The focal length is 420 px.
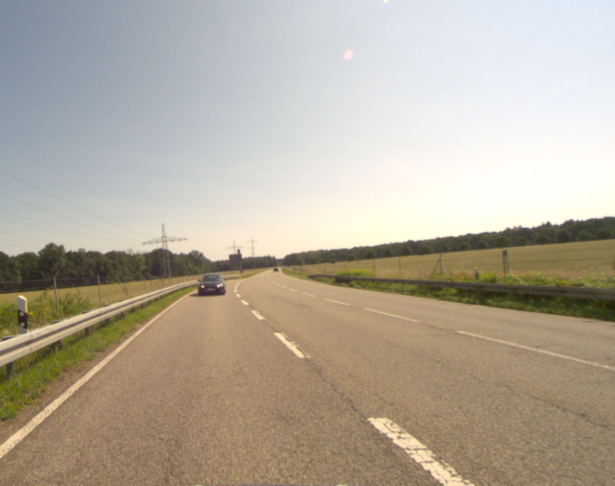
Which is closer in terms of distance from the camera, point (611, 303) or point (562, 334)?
point (562, 334)

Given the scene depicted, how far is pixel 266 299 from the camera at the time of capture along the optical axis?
78.4 ft

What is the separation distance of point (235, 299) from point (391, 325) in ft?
39.5

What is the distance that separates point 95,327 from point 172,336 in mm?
2117

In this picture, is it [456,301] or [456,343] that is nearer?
[456,343]

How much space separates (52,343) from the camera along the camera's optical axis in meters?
6.17

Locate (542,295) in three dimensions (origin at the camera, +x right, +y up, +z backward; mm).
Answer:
(7056, -1754, -15801)

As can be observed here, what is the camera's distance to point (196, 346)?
898 cm

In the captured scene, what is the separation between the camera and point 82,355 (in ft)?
24.0

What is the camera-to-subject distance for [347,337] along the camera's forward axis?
10.6m

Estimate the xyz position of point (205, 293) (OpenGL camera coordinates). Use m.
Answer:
(-6.63, -3.17, -26.06)

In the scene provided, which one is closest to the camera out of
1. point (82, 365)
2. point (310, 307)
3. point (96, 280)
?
point (82, 365)

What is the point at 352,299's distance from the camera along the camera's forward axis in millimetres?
22795

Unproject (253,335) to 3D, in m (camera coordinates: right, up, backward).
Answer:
(-1.43, -2.32, -10.46)

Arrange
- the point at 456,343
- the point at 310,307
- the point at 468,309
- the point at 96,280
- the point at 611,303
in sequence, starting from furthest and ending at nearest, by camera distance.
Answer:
the point at 310,307 > the point at 468,309 > the point at 96,280 > the point at 611,303 > the point at 456,343

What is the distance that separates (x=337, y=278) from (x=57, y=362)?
34613 mm

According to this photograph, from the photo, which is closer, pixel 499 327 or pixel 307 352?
pixel 307 352

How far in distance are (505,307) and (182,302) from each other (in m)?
14.3

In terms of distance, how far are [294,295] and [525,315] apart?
1319 cm

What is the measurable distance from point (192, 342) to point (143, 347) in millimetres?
1202

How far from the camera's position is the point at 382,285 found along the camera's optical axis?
29.8 m

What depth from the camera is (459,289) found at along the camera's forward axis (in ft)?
66.5

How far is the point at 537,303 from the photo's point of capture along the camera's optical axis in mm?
16398
